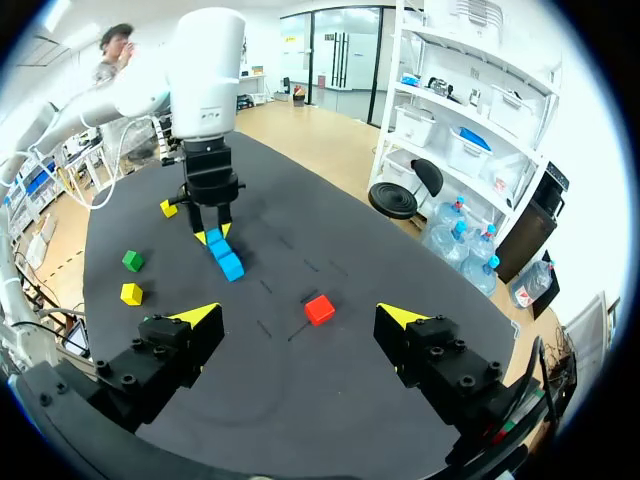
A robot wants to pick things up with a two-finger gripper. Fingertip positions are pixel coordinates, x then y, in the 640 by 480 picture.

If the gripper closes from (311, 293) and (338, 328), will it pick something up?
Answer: Yes

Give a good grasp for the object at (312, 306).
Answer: [[303, 323], [333, 305]]

